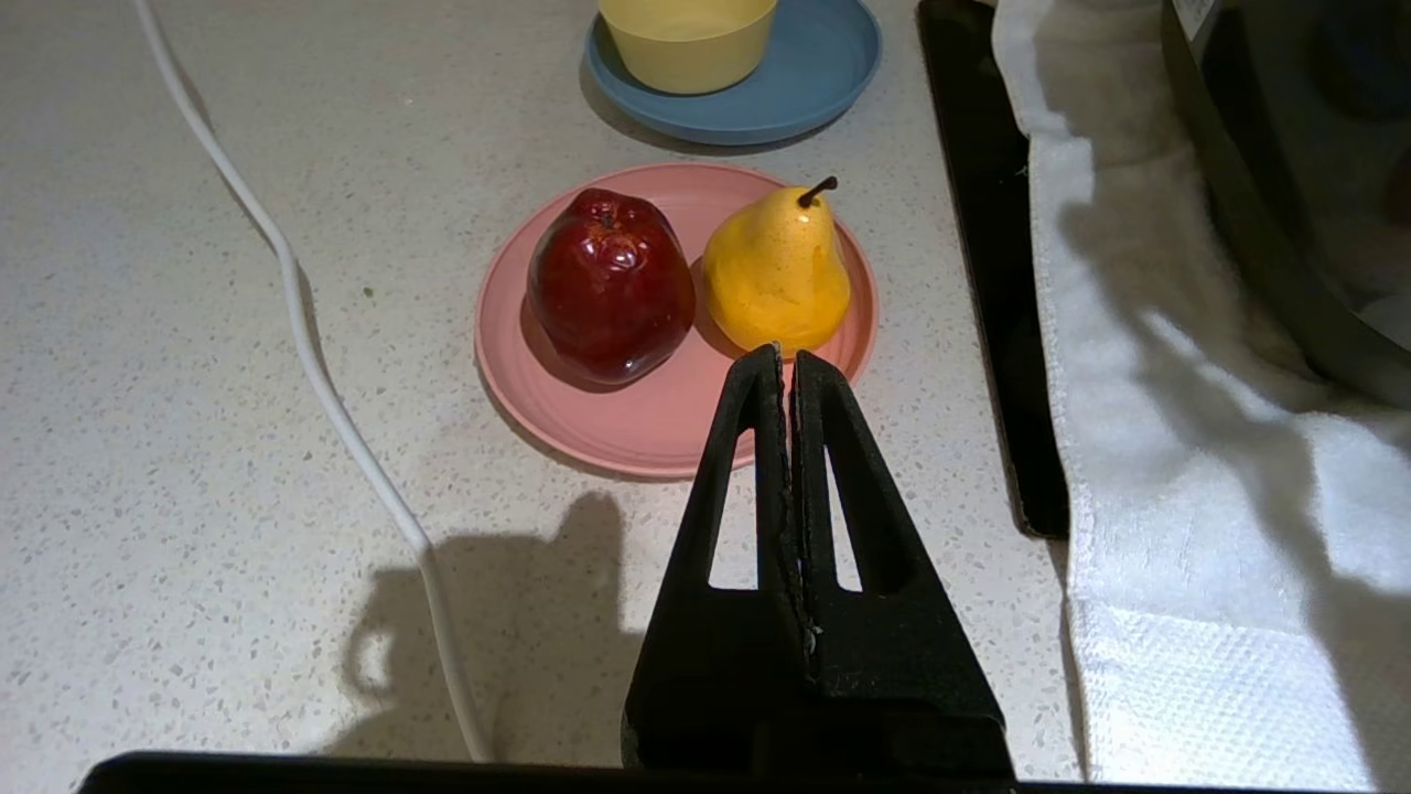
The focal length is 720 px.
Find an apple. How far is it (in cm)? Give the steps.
Location: (610, 274)
Endpoints: (564, 209), (659, 363)
Size in the image = √((659 − 564)² + (363 − 209)²) = 181 px
Physical size ≈ 8.0 cm
Distance from the camera = focal length × physical size / size in the image = 720 × 8.0 / 181 = 31.8 cm
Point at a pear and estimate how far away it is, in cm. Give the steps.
Location: (772, 260)
Endpoints: (705, 279), (843, 263)
Size in the image = √((843 − 705)² + (279 − 263)²) = 139 px
Physical size ≈ 6.5 cm
Distance from the camera = focal length × physical size / size in the image = 720 × 6.5 / 139 = 33.7 cm
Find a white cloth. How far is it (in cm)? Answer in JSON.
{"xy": [1237, 467], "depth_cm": 33.0}
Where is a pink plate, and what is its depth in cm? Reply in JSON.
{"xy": [634, 428], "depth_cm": 35.0}
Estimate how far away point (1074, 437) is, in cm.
34.4
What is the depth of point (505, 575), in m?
0.317
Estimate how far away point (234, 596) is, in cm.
31.1
